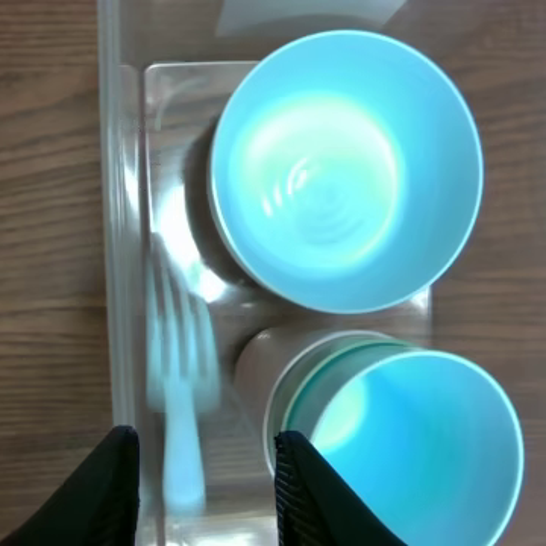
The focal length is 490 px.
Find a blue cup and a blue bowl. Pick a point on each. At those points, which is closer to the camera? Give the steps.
Blue cup: at (416, 434), depth: about 19.2 cm
Blue bowl: at (346, 161), depth: about 25.2 cm
Comparison: 19.2 < 25.2
Answer: blue cup
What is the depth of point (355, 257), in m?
0.25
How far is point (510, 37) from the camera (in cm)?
28.5
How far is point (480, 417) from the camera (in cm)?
16.5
